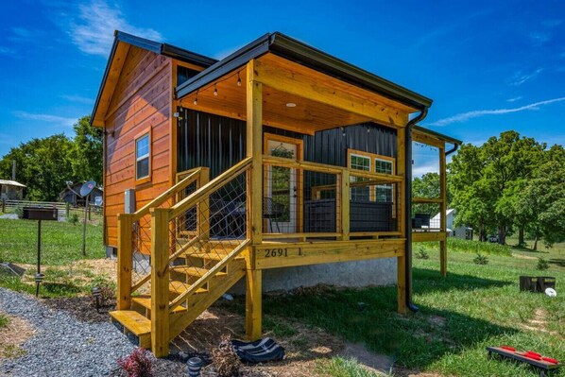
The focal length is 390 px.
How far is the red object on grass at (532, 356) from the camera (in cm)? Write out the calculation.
Endpoints: (524, 353), (541, 358)
Actual size ≈ 18.3 cm
Size in pixels = √((541 − 524)² + (358 − 353)²) = 18 px
Depth = focal length × actual size ÷ size in pixels = 390 × 18.3 ÷ 18 = 396.5 cm
